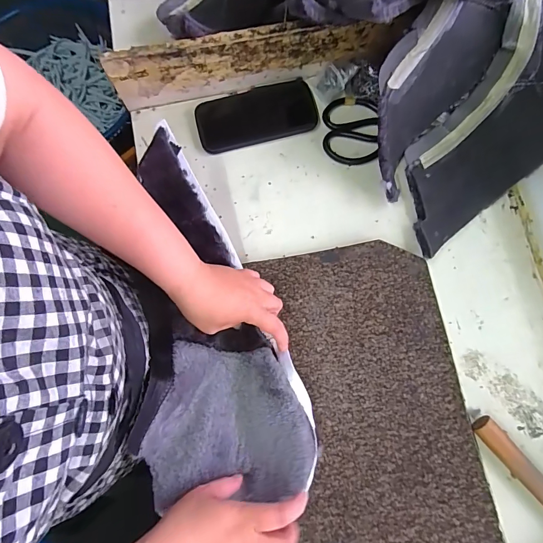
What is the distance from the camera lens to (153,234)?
1.098ft

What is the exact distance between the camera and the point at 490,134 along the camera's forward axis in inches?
18.90

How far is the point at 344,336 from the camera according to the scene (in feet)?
1.462

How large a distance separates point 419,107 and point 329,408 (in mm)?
409

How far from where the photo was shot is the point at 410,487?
41.0 centimetres

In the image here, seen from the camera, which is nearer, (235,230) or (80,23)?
(235,230)

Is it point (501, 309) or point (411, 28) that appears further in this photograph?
point (501, 309)

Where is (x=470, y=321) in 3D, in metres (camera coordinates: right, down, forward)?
(0.260, 0.065, 0.464)

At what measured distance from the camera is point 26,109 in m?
0.264

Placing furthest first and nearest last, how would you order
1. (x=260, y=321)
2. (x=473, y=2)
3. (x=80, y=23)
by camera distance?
(x=80, y=23)
(x=473, y=2)
(x=260, y=321)

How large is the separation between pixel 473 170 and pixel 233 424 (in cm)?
45.5

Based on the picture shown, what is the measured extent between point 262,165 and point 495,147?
0.316 m

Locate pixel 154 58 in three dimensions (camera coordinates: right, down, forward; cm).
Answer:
(-14.9, -27.1, 45.3)

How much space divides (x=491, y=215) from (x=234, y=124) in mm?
388

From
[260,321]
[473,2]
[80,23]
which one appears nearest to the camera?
[260,321]

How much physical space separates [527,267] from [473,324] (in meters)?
0.112

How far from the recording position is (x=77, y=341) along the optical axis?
228 mm

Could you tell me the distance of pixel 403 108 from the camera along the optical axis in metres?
0.453

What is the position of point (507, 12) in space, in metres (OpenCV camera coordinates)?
(0.301, -0.330, 0.453)

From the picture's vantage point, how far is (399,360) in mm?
439

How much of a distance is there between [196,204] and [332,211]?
0.192 m

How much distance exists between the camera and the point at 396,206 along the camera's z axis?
0.498 metres
